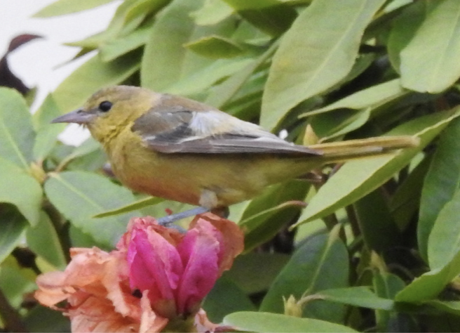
<question>Measure the width of the bird @ (x=200, y=147) from the image.</question>
<answer>0.062 meters.</answer>
<question>Check the length of the bird @ (x=200, y=147).</question>
<answer>0.193 meters.</answer>
<question>Report the depth value at the bird @ (x=200, y=147).</question>
<answer>0.531 meters.</answer>
